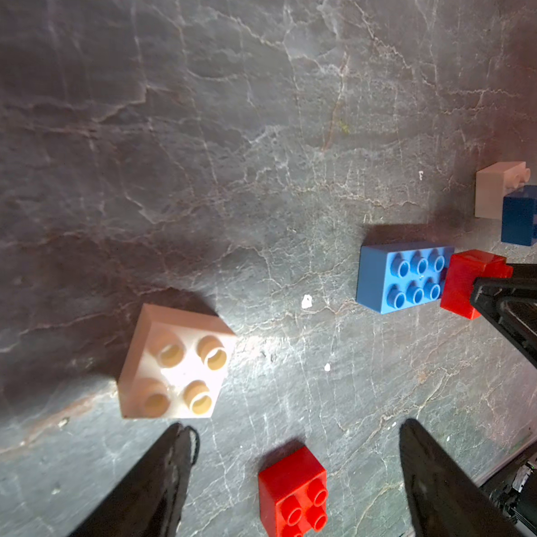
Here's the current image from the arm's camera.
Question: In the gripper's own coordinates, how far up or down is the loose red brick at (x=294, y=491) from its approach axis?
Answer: Down by 77 millimeters

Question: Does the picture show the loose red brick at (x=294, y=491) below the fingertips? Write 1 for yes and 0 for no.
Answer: 1

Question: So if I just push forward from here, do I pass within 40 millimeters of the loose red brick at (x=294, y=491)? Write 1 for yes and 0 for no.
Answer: 0

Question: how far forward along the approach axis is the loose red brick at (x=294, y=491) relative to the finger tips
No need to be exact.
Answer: Roughly 1 inch

